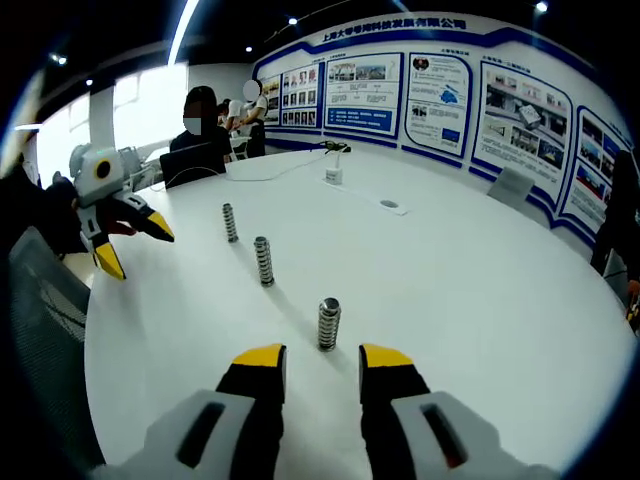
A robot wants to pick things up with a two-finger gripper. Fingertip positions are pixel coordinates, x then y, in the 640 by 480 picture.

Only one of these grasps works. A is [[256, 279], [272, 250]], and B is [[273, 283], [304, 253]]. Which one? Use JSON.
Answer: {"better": "A", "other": "misses"}

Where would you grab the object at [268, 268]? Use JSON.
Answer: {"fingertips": [[250, 261], [279, 266]]}

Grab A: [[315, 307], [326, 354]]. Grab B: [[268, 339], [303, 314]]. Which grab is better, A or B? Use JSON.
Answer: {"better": "A", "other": "misses"}

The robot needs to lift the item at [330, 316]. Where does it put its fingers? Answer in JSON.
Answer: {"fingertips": [[307, 328], [347, 328]]}

